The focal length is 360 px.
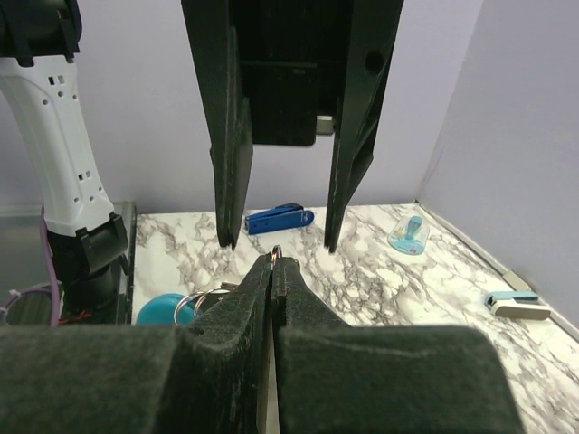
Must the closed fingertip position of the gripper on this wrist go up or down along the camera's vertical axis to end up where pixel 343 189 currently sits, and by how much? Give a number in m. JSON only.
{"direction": "up", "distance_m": 0.030}

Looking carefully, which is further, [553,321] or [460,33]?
[460,33]

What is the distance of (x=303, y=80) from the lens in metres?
0.173

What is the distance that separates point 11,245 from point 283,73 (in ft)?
2.119

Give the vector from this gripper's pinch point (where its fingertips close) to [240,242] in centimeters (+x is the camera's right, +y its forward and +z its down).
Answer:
(-9.4, 55.5, 2.9)

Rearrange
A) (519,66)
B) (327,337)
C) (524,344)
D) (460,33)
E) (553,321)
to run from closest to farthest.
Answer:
(327,337)
(524,344)
(553,321)
(519,66)
(460,33)

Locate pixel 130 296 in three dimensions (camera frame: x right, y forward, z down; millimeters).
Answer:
(-248, 547, 120)

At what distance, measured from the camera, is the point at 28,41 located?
0.329 metres

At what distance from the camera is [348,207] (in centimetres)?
89.5

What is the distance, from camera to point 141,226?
27.60 inches

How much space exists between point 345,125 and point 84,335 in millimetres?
132

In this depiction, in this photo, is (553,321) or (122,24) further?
(553,321)

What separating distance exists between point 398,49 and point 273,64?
0.709 m

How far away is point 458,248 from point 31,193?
0.906 m

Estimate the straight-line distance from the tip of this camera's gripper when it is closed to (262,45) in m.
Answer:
0.099

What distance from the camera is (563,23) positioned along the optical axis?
63.1 centimetres

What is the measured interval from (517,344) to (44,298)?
0.738 meters

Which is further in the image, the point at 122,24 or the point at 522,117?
the point at 522,117

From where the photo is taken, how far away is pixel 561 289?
0.660 meters

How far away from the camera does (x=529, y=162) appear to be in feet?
2.315

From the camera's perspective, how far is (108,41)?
59.6cm

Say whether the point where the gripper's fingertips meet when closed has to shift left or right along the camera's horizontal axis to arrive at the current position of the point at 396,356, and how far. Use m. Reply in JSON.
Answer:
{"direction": "right", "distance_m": 0.016}

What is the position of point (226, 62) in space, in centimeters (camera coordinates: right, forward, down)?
(-2.6, 14.4, -6.3)

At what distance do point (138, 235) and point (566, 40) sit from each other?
33.73 inches

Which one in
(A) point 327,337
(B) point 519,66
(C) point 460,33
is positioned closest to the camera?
(A) point 327,337

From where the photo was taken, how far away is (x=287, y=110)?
18.7 cm

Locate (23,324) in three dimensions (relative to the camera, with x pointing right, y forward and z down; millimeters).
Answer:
(-360, 473, 142)
